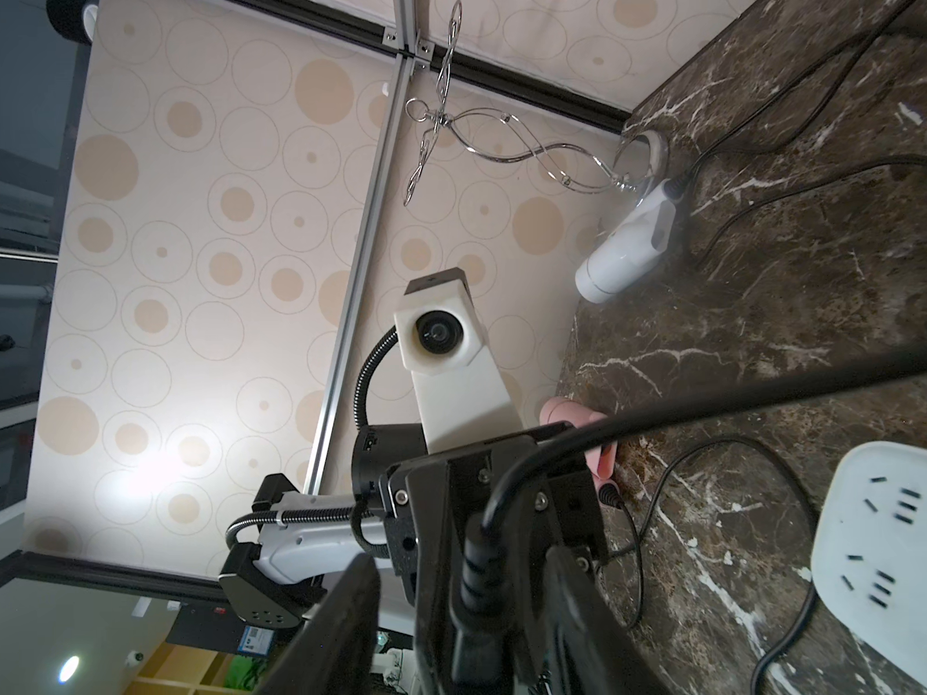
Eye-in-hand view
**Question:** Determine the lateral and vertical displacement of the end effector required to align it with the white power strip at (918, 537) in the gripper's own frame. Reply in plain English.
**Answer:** To line the gripper up with the white power strip at (918, 537) in its own frame, it should move 9 in to the right and 3 in down.

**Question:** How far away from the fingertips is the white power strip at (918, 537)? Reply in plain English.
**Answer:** The gap between the jaw tips and the white power strip at (918, 537) is about 10 in.

